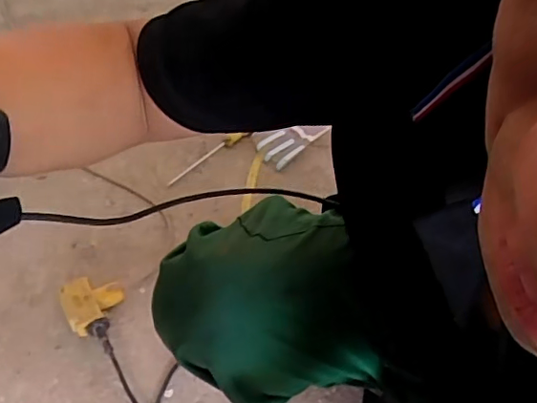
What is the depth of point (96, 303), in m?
0.808
